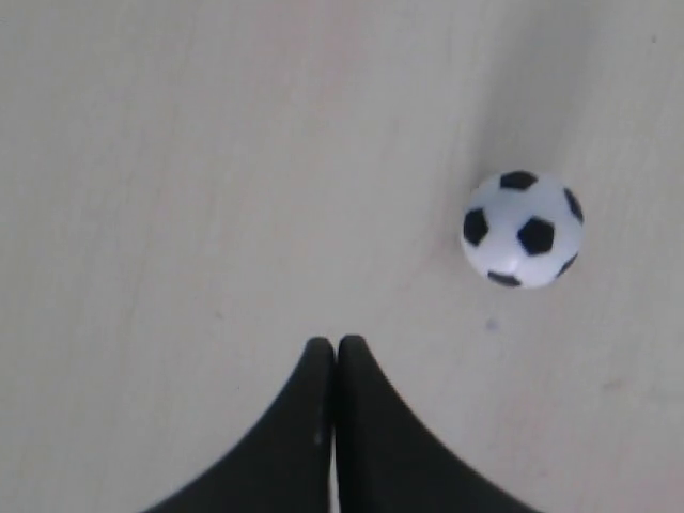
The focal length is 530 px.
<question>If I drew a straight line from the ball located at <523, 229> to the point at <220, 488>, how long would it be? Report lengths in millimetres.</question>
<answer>Approximately 110 mm</answer>
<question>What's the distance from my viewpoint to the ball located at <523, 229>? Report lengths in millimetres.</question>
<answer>Approximately 146 mm</answer>
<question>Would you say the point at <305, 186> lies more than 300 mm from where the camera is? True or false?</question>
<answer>False</answer>
